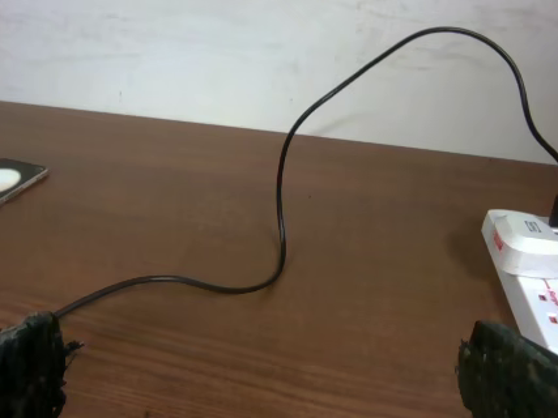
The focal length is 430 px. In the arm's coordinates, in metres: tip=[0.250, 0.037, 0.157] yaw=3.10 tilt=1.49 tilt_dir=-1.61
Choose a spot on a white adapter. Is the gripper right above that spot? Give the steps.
White adapter: pixel (540, 238)
Spot straight below the gripper: below the image
Gap right in the image ≈ 0.213 m
Gap up in the image ≈ 0.200 m
Image right, in the arm's axes = (cos(yaw), sin(yaw)) = (cos(3.10), sin(3.10)) = (-0.999, 0.042)
Image up, in the arm's axes = (-sin(yaw), cos(yaw)) = (-0.042, -0.999)
Move = gap right × image right + gap up × image up = 0.213 × (-0.999, 0.042) + 0.200 × (-0.042, -0.999) = (-0.221, -0.191) m
Goal = tip + move = (0.250, 0.037) + (-0.221, -0.191) = (0.029, -0.154) m
Distance to move = √((-0.221)² + (-0.191)²) = 0.292 m
Lined up (within 0.02 m)? 0.292 ≥ 0.02, so no
